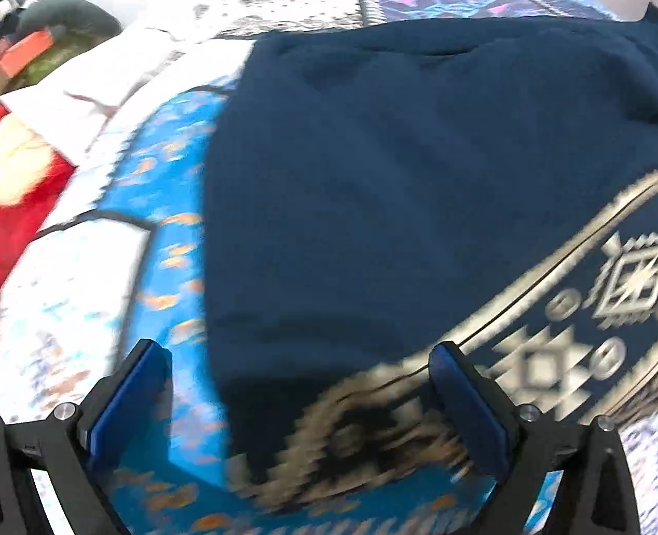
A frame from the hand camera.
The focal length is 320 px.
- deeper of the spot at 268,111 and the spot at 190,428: The spot at 268,111.
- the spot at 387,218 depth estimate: 11.5 centimeters.
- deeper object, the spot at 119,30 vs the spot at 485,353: The spot at 119,30.
